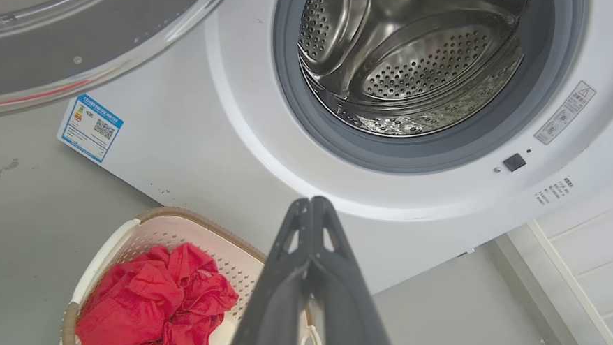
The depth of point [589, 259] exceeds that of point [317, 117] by 101.7 centimeters.
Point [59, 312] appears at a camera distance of 44.5 centimeters.
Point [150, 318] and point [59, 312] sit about 13.8 centimeters from each other.
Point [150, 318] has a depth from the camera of 41.4 centimeters.
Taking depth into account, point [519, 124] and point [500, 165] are 6.4 centimeters apart.
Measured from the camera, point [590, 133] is 41.0 centimeters away.
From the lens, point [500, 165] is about 47.0 centimeters away.
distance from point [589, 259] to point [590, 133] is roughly 151.7 centimeters
